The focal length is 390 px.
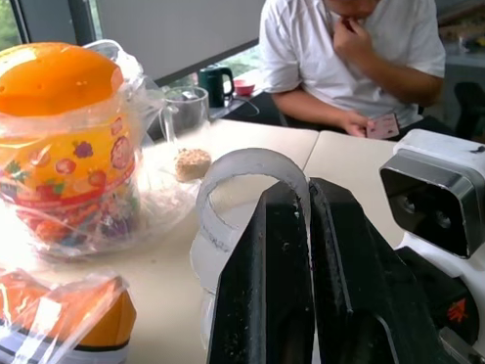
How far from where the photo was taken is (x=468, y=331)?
16.5 centimetres

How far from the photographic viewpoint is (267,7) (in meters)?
0.961

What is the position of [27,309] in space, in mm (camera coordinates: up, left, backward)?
(-90, 151, -283)

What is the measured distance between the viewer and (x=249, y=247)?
7.3 cm

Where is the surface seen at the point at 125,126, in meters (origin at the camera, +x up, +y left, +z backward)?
(0.059, 0.123, -0.412)

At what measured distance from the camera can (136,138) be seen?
43.5cm

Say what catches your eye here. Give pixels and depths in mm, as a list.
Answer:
- person [351,34]: 889 mm

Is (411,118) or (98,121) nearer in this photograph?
(98,121)

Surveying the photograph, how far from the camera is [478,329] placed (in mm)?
170

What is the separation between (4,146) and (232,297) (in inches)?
14.03

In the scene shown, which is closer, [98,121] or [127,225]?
[98,121]

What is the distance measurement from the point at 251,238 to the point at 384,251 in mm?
25

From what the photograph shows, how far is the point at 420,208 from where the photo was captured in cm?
16.0

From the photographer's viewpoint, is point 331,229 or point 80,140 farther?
point 80,140

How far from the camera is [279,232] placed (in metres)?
0.072

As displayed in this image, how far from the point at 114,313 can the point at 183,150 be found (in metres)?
0.296

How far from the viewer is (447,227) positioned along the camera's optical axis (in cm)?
15.2
